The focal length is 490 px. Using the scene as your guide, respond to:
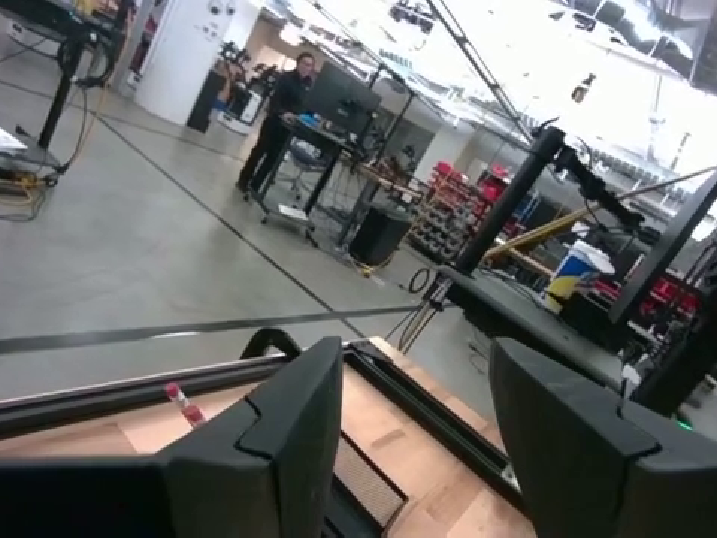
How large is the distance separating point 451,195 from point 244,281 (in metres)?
2.598

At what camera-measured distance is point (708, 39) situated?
10.178 feet

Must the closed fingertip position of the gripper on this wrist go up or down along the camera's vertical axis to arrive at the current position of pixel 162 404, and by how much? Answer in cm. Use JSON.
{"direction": "down", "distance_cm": 11.2}

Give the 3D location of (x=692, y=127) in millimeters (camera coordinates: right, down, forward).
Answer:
(2821, -1193, 3966)

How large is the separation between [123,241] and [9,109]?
152.4 centimetres

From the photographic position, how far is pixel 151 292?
2325 millimetres

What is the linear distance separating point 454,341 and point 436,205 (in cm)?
158.1

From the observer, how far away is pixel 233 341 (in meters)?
2.284

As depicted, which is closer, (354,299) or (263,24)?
(354,299)

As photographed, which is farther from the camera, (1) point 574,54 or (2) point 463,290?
(1) point 574,54

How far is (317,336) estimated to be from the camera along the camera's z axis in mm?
2763

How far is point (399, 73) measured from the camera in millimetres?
5039

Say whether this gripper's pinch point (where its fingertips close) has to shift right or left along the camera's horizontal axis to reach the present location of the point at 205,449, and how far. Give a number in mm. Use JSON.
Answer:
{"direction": "left", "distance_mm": 33}

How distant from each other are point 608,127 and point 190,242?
12.428 feet

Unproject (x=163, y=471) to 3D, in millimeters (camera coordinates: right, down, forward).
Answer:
(-14, 15, 35)

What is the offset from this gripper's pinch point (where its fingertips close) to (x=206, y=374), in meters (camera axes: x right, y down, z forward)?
(-0.180, 0.095, 0.424)

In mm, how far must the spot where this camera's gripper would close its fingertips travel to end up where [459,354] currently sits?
3670

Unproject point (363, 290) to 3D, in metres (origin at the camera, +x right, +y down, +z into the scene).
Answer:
(0.044, 0.175, 3.904)

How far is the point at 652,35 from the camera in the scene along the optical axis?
340.3 centimetres

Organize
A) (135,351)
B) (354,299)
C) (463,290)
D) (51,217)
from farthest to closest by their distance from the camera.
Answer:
1. (354,299)
2. (51,217)
3. (135,351)
4. (463,290)

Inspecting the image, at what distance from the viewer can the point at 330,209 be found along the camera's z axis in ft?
15.748

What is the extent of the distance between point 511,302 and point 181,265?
2107 mm

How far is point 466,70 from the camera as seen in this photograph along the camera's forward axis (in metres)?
4.866

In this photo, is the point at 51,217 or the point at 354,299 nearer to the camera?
the point at 51,217

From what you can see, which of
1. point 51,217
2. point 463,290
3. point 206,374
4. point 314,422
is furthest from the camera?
point 51,217

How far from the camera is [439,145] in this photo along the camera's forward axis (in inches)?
200.61

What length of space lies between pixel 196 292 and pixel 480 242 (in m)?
1.832
